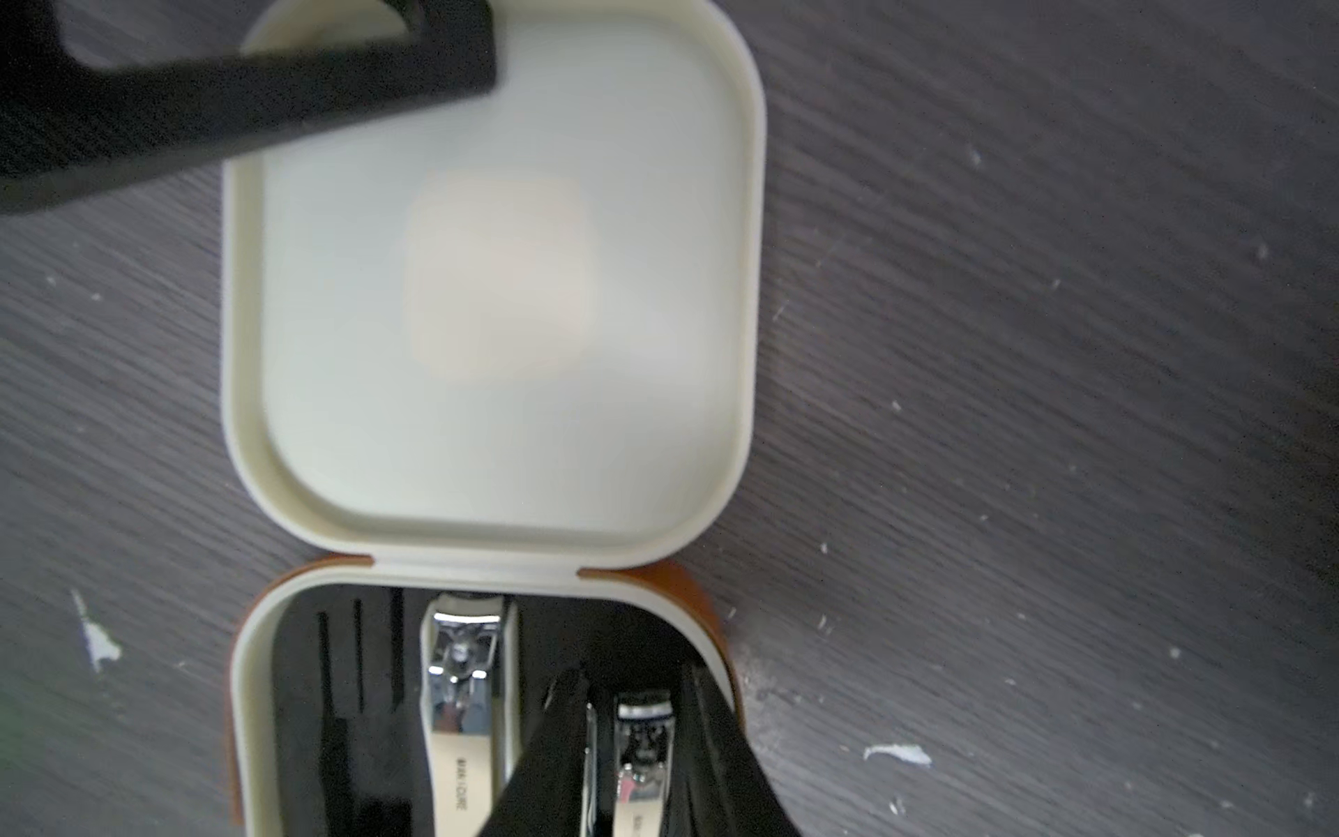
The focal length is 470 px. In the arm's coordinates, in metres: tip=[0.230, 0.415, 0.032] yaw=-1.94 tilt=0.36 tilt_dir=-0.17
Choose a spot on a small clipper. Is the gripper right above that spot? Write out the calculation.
Small clipper: pixel (641, 762)
Where the gripper would land: (662, 641)
Error right in the image ≈ -0.001 m
Error up in the image ≈ 0.007 m, ignoring height (the point only appears below the landing spot because of the viewpoint)
Image right, in the arm's axes = (cos(yaw), sin(yaw)) = (cos(-1.94), sin(-1.94)) = (-0.361, -0.933)
Image up, in the arm's axes = (-sin(yaw), cos(yaw)) = (0.933, -0.361)
Move = error right × image right + error up × image up = -0.001 × (-0.361, -0.933) + 0.007 × (0.933, -0.361) = (0.007, -0.002) m
New position = tip + move = (0.230, 0.415) + (0.007, -0.002) = (0.237, 0.413) m
Length of the move = √(0.007² + (-0.002)²) = 0.007 m
Lined up (within 0.02 m)? 0.007 < 0.02, so yes
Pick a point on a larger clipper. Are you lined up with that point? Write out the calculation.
Larger clipper: pixel (462, 688)
Where the gripper would land: (662, 641)
Error right in the image ≈ -0.040 m
Error up in the image ≈ -0.002 m
Image right, in the arm's axes = (cos(yaw), sin(yaw)) = (cos(-1.94), sin(-1.94)) = (-0.361, -0.933)
Image up, in the arm's axes = (-sin(yaw), cos(yaw)) = (0.933, -0.361)
Move = error right × image right + error up × image up = -0.040 × (-0.361, -0.933) + (-0.002) × (0.933, -0.361) = (0.013, 0.038) m
New position = tip + move = (0.230, 0.415) + (0.013, 0.038) = (0.243, 0.453) m
Length of the move = √(0.013² + 0.038²) = 0.040 m
Lined up (within 0.02 m)? 0.040 ≥ 0.02, so no
